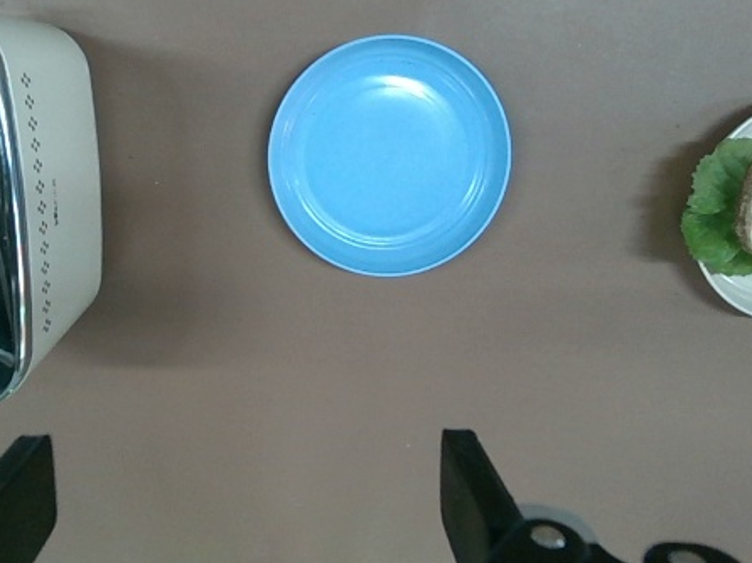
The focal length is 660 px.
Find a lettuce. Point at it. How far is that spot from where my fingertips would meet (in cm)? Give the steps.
Where the fingertips would meet: pixel (252, 446), depth ≈ 16.4 cm
Lettuce: pixel (714, 209), depth ≈ 52.5 cm
Forward = object depth − fingertip depth = 52.5 − 16.4 = 36.1 cm
Right of the fingertips ≈ 35.1 cm
Down from the fingertips ≈ -5.4 cm
Total distance = √(forward² + right² + down²) = √(36.1² + 35.1² + (-5.4)²) = 50.6 cm
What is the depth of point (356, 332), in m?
0.585
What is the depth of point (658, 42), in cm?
54.1
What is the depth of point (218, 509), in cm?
61.7
